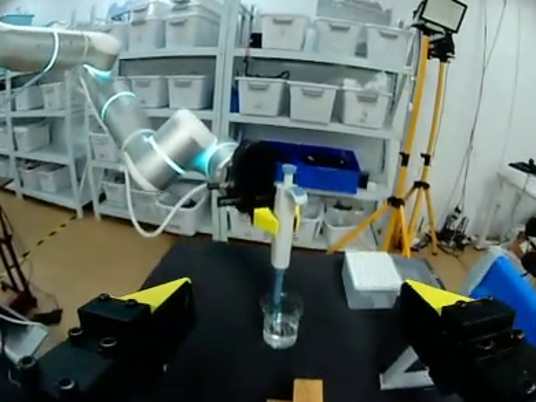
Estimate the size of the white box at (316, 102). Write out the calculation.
True size ≈ 25.5 cm
Opposite edges: (290, 99), (333, 104)
Size in pixels = √((333 − 290)² + (104 − 99)²) = 43 px
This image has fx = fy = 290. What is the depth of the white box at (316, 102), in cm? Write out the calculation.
Distance from the camera = focal length × true size ÷ size in pixels = 290 × 25.5 ÷ 43 = 172.0 cm
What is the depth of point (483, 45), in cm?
196.9
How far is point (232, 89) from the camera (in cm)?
178.6
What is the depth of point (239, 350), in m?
0.422
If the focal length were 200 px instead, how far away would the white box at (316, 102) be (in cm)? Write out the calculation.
Distance from the camera = focal length × true size ÷ size in pixels = 200 × 25.5 ÷ 43 = 118.6 cm
